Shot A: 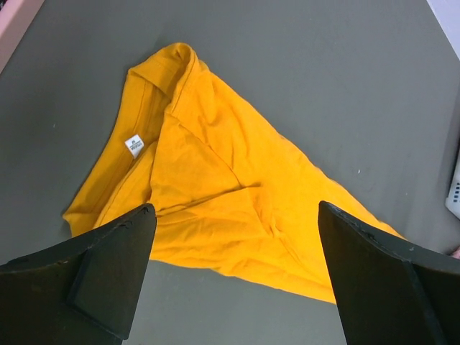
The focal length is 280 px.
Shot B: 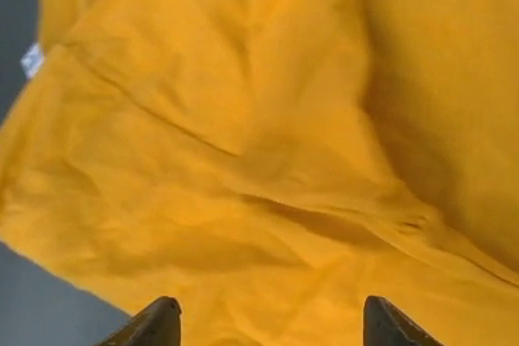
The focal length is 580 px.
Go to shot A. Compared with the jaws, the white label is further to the left in the image.
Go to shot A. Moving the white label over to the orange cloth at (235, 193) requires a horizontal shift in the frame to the right.
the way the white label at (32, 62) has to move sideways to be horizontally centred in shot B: right.
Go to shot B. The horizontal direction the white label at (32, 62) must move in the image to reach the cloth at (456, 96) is right.
